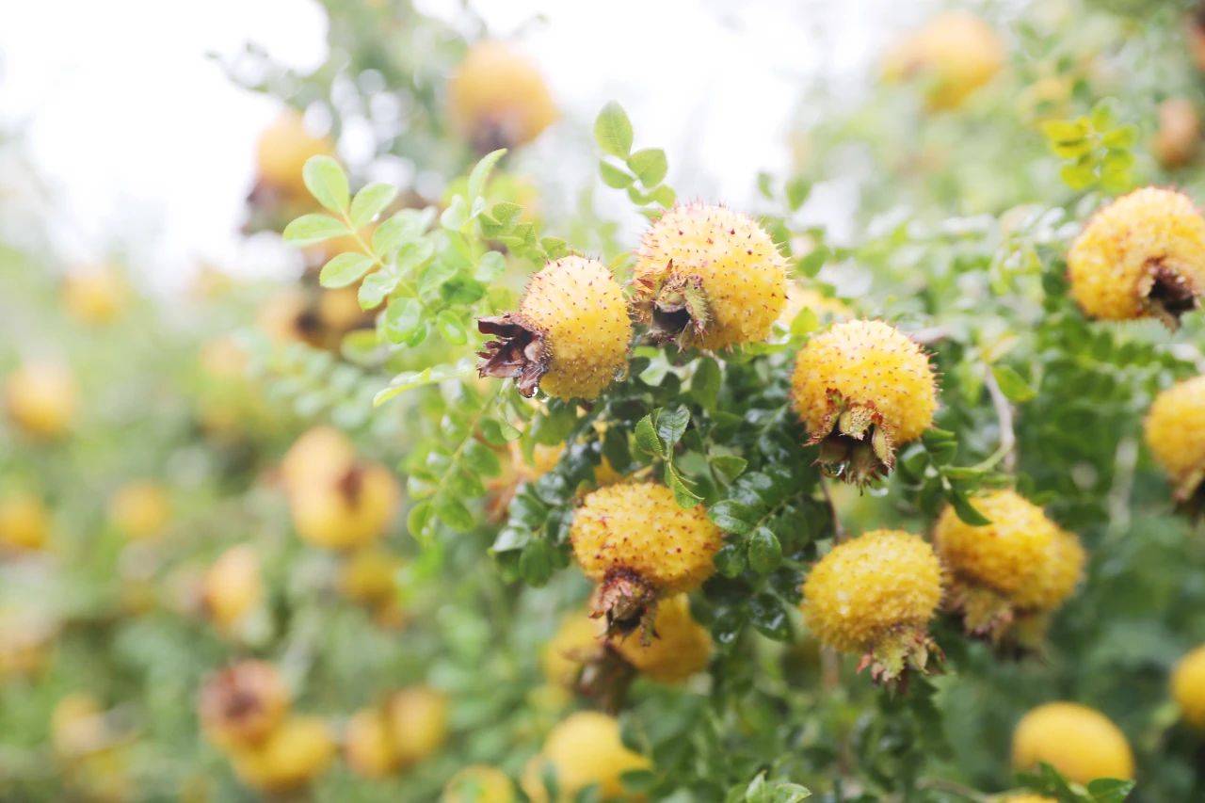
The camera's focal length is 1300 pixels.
Question: how far the dried calyx at pixel (855,442) from the ripe yellow fruit at pixel (863,397)
Answer: Approx. 0.4 in.

Question: how far the green leaf at pixel (425,378) from point (598,290)
Answer: Approx. 1.8 in.

Question: how far point (522,550) from point (1065,402)
Answer: Approx. 6.7 in.

Question: From where this photo was taken, how far away is point (598,290)?
Answer: Approx. 11.9 in.

Question: Depth of the green leaf at pixel (425,378) from the viewer?
Answer: Approx. 12.1 in.

Question: What's the depth of point (1065,402) in this frame?
Answer: Approx. 15.2 in.

Question: Estimate the distance from the camera to the dried calyx at pixel (855,442).
Answer: Approx. 12.0 in.

